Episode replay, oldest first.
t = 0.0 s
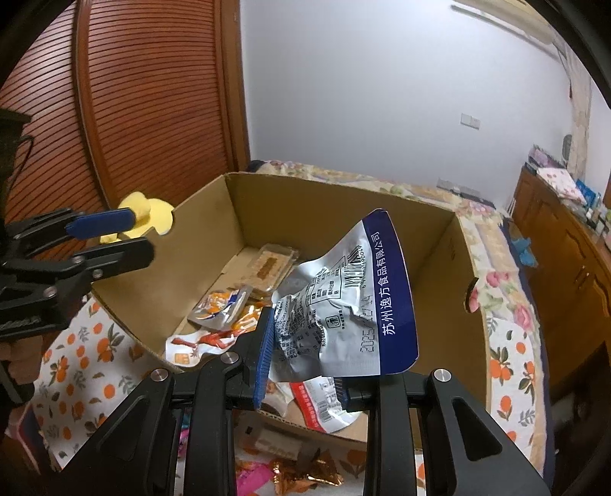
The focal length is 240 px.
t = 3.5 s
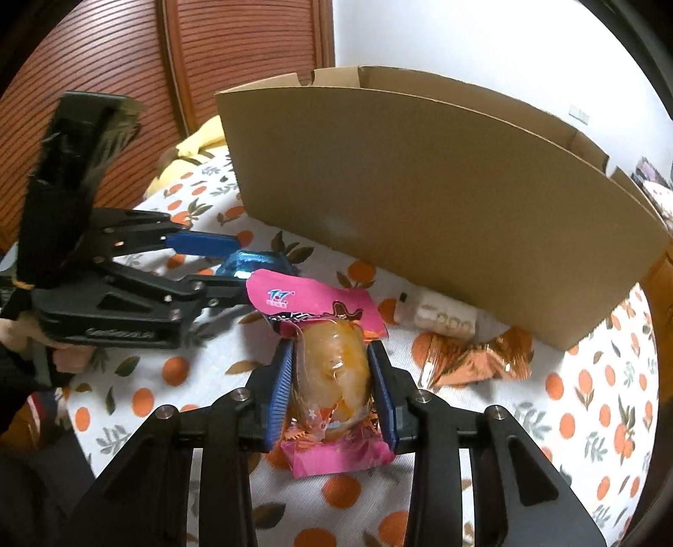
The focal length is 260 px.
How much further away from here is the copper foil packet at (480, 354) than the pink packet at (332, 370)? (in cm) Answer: about 2.0 cm
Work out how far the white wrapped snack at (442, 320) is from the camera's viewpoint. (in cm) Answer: about 14.2 cm
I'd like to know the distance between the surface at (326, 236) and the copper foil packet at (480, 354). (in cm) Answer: about 13.4 cm
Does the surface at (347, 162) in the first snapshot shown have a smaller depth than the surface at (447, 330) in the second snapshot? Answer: nope
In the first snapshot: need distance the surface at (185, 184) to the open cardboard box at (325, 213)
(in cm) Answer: about 87.4 cm
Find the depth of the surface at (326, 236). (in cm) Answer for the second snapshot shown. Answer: about 19.4 cm
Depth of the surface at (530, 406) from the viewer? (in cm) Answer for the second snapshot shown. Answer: about 11.0 cm
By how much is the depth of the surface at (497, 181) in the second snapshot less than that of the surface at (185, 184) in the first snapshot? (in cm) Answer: 83.4 cm
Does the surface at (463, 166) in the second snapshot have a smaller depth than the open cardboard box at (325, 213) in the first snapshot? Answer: yep
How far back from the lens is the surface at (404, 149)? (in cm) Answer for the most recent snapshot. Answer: about 10.9 cm
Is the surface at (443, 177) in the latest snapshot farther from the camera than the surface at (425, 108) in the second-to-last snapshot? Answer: nope
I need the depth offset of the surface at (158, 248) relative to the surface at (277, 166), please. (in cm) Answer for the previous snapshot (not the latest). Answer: about -99.0 cm
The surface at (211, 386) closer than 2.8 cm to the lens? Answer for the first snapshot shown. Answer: nope
